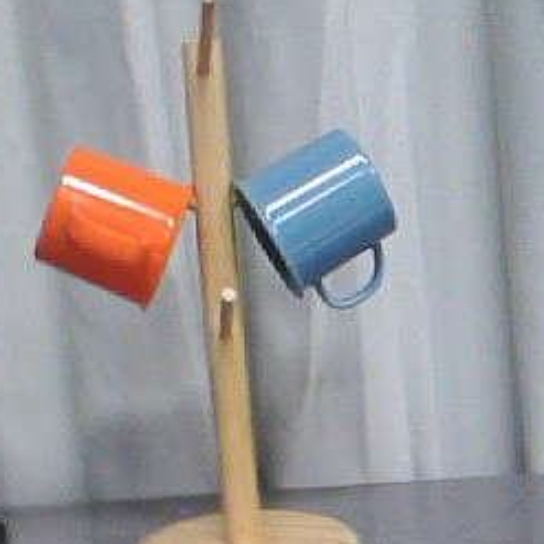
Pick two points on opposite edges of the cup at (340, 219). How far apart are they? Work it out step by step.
True span ≈ 7.2 cm
Edges: (269, 257), (386, 195)
Span in pixels = √((386 - 269)² + (257 - 195)²) = 132 px
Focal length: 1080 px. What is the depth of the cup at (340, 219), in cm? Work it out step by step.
Distance = focal length · true span / span in pixels = 1080 · 7.2 / 132 = 58.9 cm
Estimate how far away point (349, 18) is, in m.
0.731
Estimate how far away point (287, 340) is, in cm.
78.2
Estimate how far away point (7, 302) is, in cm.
80.4
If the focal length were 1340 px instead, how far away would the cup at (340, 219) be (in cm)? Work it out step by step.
Distance = focal length · true span / span in pixels = 1340 · 7.2 / 132 = 73.1 cm
